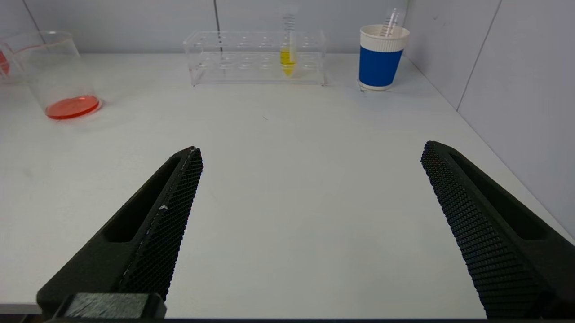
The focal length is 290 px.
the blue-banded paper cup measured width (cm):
6.2
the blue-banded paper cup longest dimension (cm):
8.9
